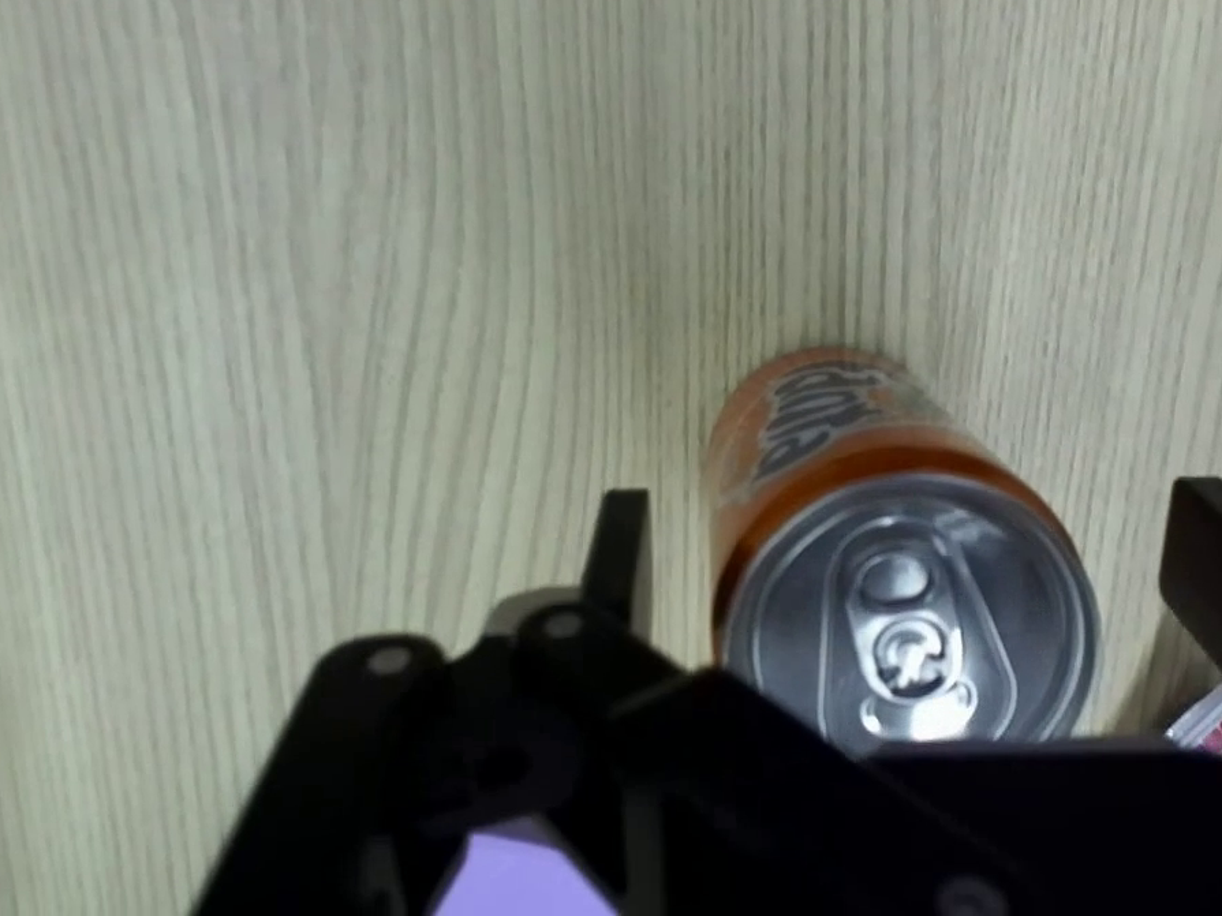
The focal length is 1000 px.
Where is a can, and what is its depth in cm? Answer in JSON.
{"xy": [905, 599], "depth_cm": 13.7}
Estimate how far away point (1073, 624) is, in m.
0.138
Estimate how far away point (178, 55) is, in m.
0.219
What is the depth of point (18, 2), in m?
0.217
